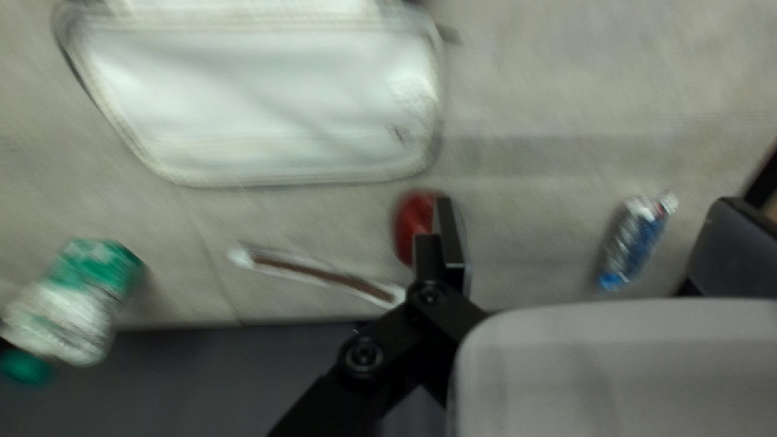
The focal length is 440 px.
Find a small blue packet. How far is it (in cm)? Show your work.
Pixel: (635, 239)
Opposite edges: (615, 229), (653, 248)
Apparent size = √((653 - 615)² + (248 - 229)²) = 42 px
Actual size ≈ 4.7 cm
Distance = focal length · actual size / apparent size = 440 · 4.7 / 42 = 49.2 cm
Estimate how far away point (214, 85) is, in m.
0.328
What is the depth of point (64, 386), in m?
0.609
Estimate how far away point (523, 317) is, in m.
0.079
